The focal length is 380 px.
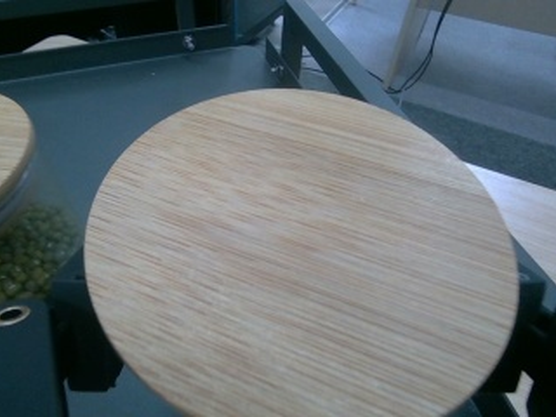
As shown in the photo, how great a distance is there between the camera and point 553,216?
37.8 cm

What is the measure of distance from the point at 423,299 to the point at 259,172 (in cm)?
3.7

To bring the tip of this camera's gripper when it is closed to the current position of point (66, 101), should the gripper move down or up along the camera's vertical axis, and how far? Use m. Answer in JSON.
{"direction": "up", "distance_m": 0.084}

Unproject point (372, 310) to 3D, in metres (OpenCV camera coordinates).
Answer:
(0.015, 0.016, 0.063)

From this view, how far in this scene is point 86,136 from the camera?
23.6 centimetres

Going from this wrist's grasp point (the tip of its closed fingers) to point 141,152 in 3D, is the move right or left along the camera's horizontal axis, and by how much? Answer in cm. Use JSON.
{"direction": "left", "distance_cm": 2.8}

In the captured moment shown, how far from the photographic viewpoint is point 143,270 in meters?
0.063

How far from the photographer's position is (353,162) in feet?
0.261

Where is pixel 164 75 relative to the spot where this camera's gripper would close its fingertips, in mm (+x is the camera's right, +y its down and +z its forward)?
(-88, -110, 175)

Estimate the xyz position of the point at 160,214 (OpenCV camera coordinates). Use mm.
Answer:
(-22, 1, 70)

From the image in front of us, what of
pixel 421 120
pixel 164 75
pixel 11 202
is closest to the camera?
pixel 11 202

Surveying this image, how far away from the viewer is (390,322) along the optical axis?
62 millimetres

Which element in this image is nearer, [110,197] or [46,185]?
[110,197]

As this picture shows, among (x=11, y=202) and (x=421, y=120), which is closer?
(x=11, y=202)

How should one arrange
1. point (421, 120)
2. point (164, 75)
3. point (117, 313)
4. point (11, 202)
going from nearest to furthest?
point (117, 313) → point (11, 202) → point (164, 75) → point (421, 120)

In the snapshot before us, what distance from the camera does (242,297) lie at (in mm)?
62

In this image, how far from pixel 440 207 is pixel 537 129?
1860 millimetres

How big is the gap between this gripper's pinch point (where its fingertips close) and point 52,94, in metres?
0.241

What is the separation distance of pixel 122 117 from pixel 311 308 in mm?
235

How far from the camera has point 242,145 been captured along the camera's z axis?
8.0cm

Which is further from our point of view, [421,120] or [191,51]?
[421,120]

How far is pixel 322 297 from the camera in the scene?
63 millimetres

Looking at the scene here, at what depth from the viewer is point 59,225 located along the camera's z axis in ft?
0.389

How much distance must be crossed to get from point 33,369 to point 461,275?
0.070 meters

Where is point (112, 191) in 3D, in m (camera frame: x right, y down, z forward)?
(-0.033, -0.003, 0.072)

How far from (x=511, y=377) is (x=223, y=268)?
6.3cm
